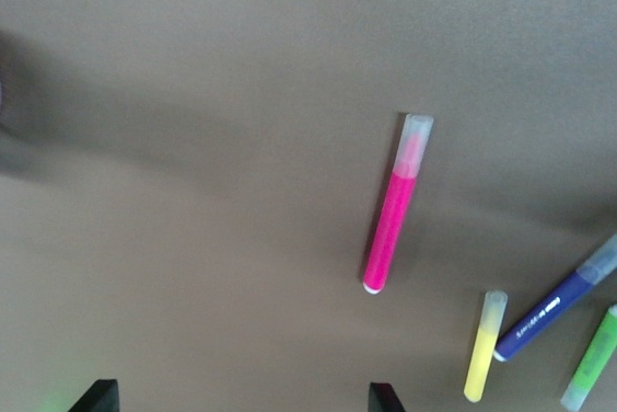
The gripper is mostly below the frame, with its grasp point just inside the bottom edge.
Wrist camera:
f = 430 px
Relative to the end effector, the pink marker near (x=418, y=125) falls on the right.
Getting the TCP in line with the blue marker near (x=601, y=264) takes 0.240 meters right and 0.039 meters up.
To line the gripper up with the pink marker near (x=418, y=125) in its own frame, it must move 0.125 meters up.
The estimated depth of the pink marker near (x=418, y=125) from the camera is 0.240 meters.
